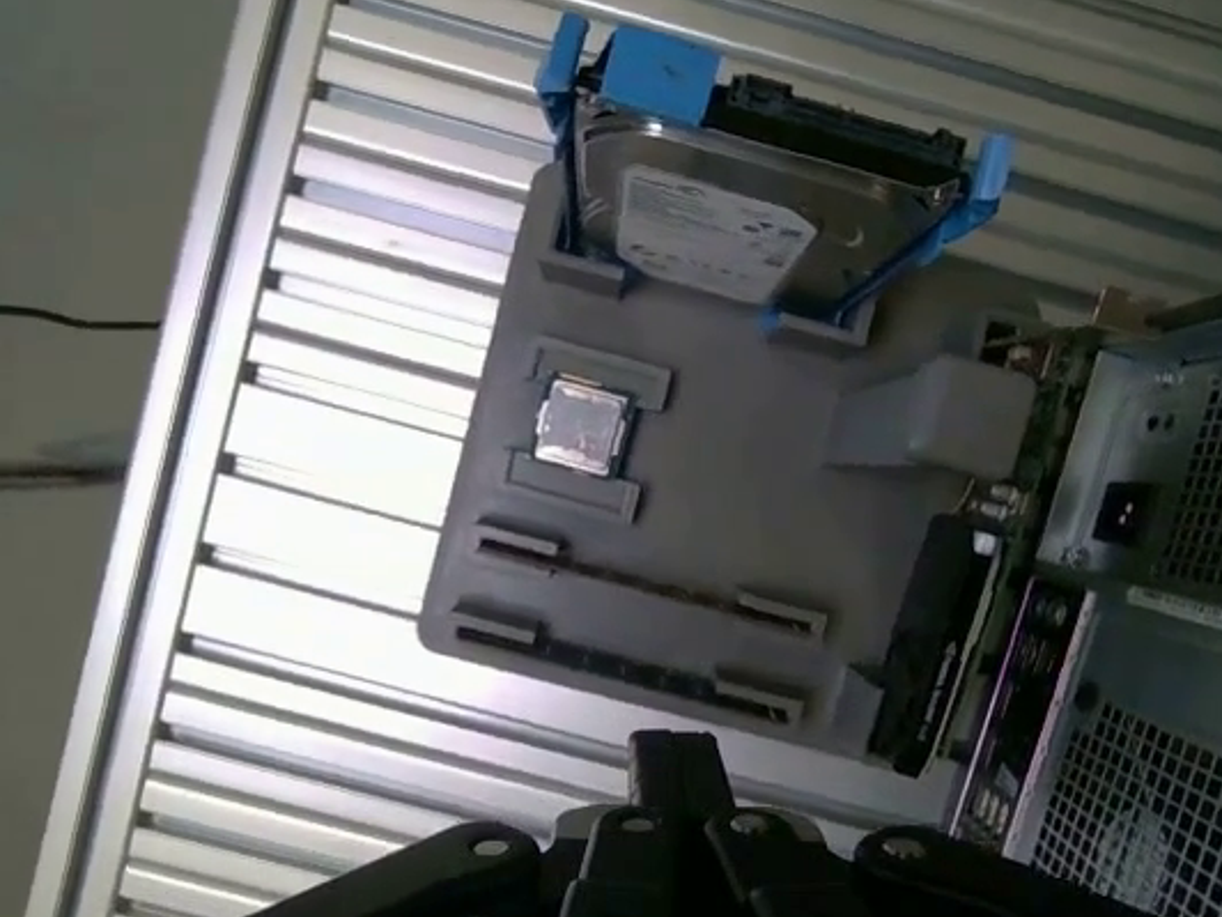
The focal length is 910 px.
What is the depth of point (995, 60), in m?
0.370
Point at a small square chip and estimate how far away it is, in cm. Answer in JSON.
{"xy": [584, 417], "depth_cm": 35.7}
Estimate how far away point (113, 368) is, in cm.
114.9
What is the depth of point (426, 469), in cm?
37.7
